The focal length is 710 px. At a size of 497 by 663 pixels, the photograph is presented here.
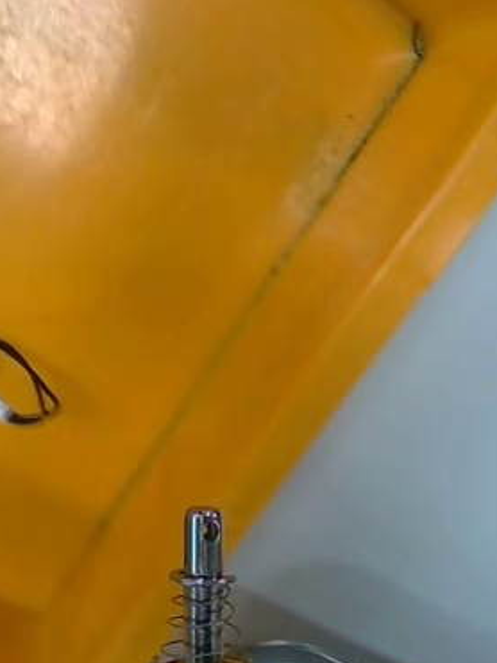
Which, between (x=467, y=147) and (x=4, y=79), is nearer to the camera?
(x=467, y=147)

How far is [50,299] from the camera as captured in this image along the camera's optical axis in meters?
0.249

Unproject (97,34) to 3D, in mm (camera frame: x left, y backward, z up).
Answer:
(49, -232, 95)

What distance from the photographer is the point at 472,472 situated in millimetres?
303

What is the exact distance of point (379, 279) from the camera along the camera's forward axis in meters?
0.208

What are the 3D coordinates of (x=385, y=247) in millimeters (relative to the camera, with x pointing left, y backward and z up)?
(-40, -213, 24)

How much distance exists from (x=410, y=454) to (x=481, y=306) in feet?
0.219

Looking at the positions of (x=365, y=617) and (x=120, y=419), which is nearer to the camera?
(x=120, y=419)

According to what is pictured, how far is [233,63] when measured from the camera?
0.242 meters

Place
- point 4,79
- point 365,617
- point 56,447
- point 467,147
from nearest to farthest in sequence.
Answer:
point 467,147
point 4,79
point 56,447
point 365,617

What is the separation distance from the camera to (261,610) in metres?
0.300

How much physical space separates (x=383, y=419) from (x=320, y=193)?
0.311 feet

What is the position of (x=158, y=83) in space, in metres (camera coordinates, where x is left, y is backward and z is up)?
(0.030, -0.239, 0.082)

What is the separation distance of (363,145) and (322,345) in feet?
0.276

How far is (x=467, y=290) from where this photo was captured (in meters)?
0.281

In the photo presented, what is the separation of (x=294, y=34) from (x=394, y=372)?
130 millimetres

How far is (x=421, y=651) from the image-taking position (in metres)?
0.323

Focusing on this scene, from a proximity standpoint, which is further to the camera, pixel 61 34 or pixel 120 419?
pixel 120 419

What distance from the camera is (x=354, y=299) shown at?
0.212 metres

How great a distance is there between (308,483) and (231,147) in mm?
136

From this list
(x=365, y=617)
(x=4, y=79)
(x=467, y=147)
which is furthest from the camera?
(x=365, y=617)

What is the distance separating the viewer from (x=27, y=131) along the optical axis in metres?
0.234

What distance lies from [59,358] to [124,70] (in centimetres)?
10.1
